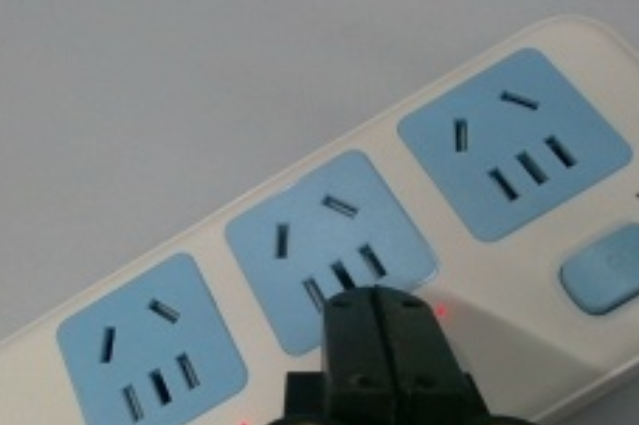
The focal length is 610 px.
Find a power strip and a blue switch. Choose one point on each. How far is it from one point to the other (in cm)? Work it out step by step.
Power strip: at (539, 198), depth ≈ 11.4 cm
Blue switch: at (623, 265), depth ≈ 10.6 cm
Gap in the image plane ≈ 1.7 cm
Depth gap = 11.4 − 10.6 = 0.8 cm
Distance = √(gap in the image plane² + depth gap²) = √(1.7² + 0.8²) = 1.9 cm
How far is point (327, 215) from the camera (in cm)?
12.4
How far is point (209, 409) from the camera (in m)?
0.115
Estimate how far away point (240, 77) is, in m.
0.179
